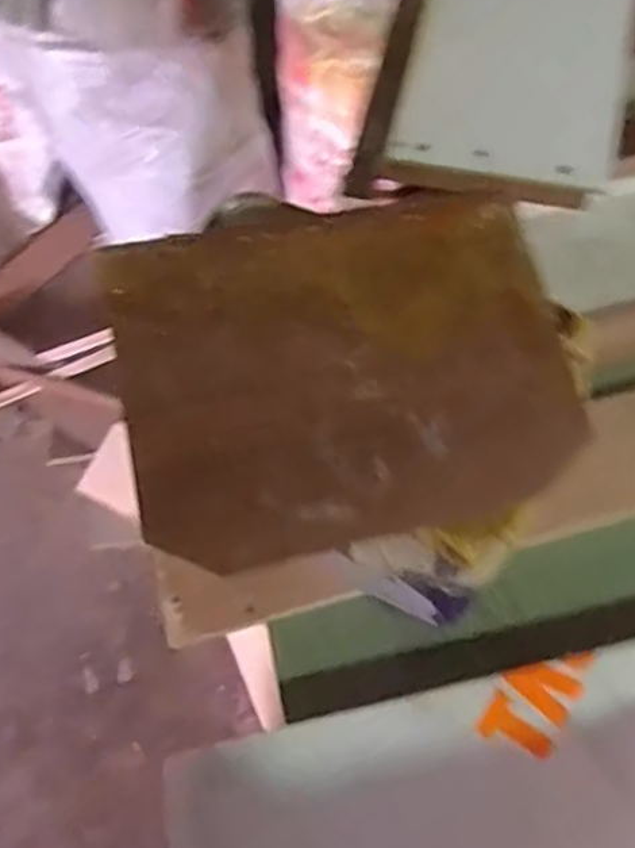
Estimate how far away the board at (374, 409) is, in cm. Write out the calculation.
Edge pixels: (124, 415), (559, 326)
Actual size ≈ 15.7 cm
Apparent size = sqrt((559 - 124)^2 + (415 - 326)^2) = 444 px
Focal length ≈ 790 px
Depth = focal length * actual size / apparent size = 790 * 15.7 / 444 = 27.9 cm
